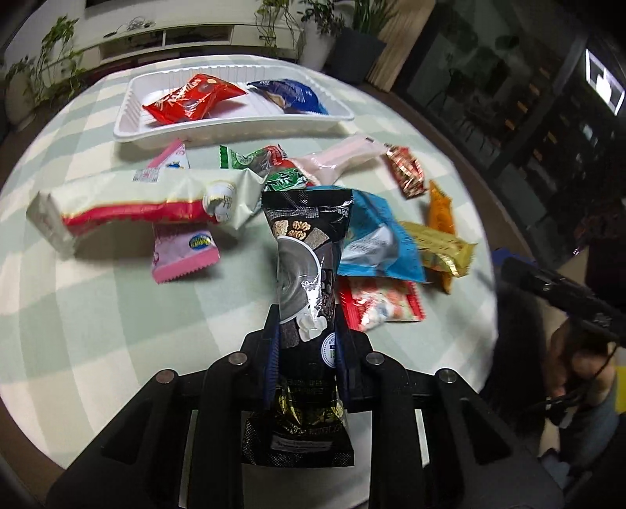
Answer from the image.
<question>I need the actual distance from the long black snack packet near (x=303, y=274) to point (x=386, y=73), not the on-screen one.</question>
<answer>~104.8 inches.</answer>
<question>How far off is the blue packet near (x=291, y=96) from whoever took this picture?</question>
<answer>~10.6 inches.</answer>
<question>The long black snack packet near (x=303, y=274) — depth?</question>
<answer>~4.1 inches.</answer>
<question>What's the depth to the red packet near (x=187, y=100)?</question>
<answer>~7.9 inches.</answer>
<question>closer one? point (x=461, y=292) / point (x=436, y=365)</question>
<answer>Point (x=436, y=365).</answer>
<question>Point (x=295, y=348) is how far from the camera?</question>
<answer>~3.8 inches.</answer>
<question>Say which is nearer to the lens: point (x=386, y=73) or point (x=197, y=116).</question>
<answer>Point (x=197, y=116).</answer>
<question>what is the distance from camera to point (x=479, y=85) minus the distance to point (x=479, y=336)</question>
<answer>~53.8 inches.</answer>
